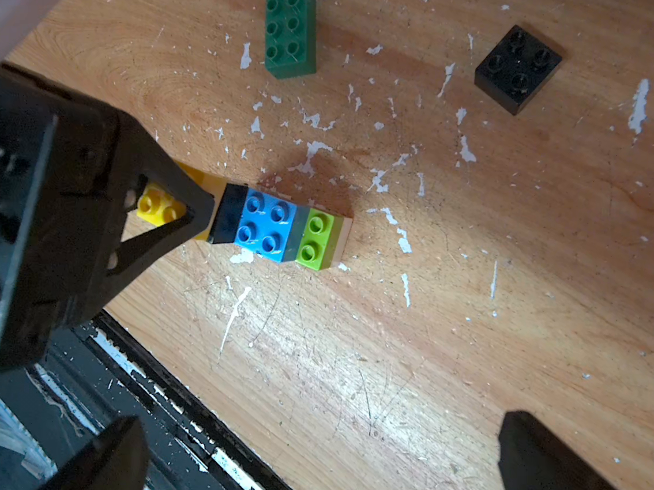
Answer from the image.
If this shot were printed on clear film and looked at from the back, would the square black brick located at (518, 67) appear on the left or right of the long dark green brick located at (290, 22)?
Left
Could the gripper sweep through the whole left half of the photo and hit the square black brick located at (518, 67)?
No
